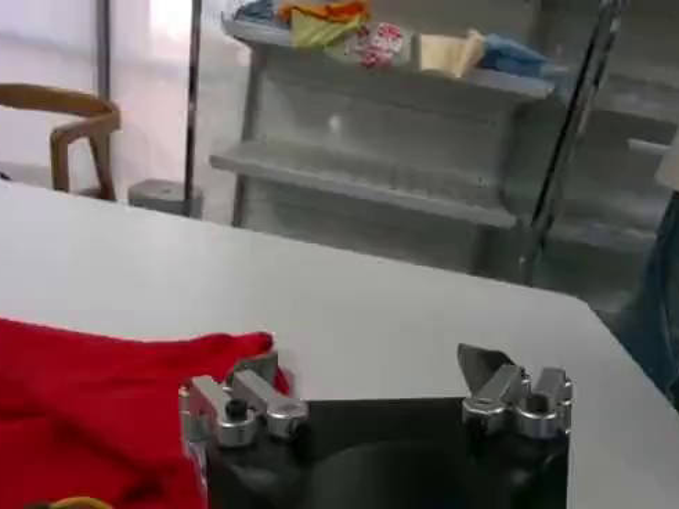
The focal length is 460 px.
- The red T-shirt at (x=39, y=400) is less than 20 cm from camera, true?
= No.
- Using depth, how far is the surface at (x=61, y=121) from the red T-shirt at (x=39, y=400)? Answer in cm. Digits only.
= 202
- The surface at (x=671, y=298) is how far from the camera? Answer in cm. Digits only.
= 110
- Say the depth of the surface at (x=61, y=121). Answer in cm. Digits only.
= 196
